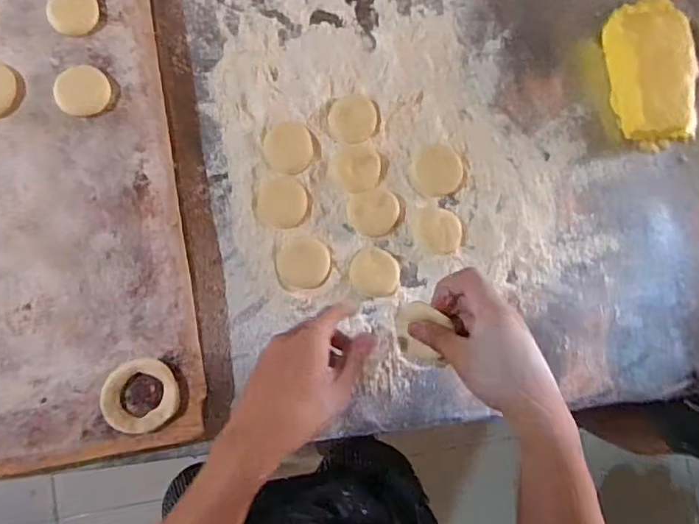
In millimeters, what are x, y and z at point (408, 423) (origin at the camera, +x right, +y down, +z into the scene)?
(57, 158, 559)

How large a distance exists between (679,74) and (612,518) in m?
1.540

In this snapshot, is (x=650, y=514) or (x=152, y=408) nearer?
(x=152, y=408)

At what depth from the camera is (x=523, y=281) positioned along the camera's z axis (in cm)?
60.2

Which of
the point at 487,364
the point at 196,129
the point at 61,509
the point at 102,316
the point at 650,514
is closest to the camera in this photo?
the point at 487,364

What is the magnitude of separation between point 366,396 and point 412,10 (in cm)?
40.9

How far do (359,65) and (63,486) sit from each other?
1330 millimetres

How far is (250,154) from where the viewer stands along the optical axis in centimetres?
56.8

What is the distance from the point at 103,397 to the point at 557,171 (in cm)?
50.7

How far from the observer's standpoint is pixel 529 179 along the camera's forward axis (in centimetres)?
61.0

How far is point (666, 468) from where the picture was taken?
5.343 ft

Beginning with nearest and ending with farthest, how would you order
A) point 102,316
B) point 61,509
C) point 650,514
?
1. point 102,316
2. point 61,509
3. point 650,514

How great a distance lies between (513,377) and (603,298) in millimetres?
212

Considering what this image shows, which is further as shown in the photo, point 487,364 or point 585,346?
point 585,346

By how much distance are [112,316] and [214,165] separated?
7.08 inches

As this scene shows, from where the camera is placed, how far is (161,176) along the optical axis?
1.722 feet

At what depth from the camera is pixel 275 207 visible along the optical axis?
56.6 cm

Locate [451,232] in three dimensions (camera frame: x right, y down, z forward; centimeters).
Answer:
(10.2, -3.0, 58.2)

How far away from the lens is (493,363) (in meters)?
0.455

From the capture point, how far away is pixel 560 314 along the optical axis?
60.0 cm

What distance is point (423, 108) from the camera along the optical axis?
60.0cm

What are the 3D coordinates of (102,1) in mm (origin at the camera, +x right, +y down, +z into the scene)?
(-239, -253, 531)

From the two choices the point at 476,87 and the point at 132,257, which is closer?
the point at 132,257
